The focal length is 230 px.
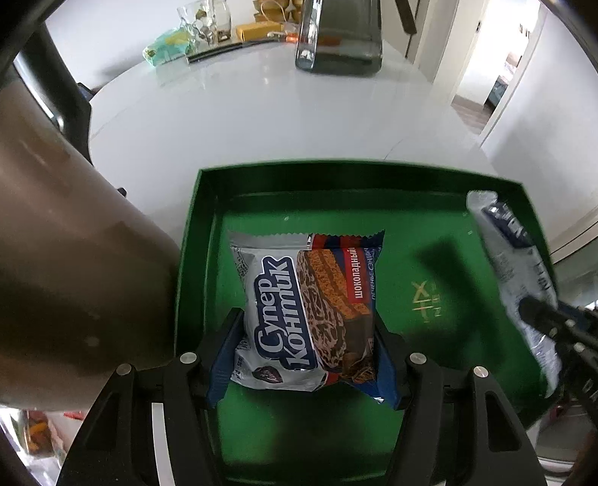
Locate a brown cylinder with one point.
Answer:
(65, 270)

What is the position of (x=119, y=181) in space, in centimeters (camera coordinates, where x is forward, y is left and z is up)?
(19.8, 20.3, 7.2)

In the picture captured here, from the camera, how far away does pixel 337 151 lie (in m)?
0.201

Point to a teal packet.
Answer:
(167, 48)

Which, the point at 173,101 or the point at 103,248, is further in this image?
the point at 173,101

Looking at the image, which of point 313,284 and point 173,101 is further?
point 173,101

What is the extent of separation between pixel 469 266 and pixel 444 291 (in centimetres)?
3.6

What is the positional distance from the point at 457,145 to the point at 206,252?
0.957 feet

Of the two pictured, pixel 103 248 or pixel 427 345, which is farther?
pixel 427 345

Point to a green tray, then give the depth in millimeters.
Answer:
[201,223], 148 millimeters

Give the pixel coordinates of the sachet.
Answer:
(511, 257)

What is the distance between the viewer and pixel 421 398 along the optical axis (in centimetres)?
4.9

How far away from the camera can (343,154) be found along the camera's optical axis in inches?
7.87

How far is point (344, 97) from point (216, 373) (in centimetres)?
30.0

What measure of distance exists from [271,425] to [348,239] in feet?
0.396

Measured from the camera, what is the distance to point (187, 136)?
219 millimetres

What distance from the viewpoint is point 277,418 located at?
0.111 metres

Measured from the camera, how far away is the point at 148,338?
0.091 metres

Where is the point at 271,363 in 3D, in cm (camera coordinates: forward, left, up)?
(8.1, 1.1, -4.7)

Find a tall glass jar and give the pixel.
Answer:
(337, 38)

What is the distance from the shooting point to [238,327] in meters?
0.094

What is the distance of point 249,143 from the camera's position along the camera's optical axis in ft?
0.682
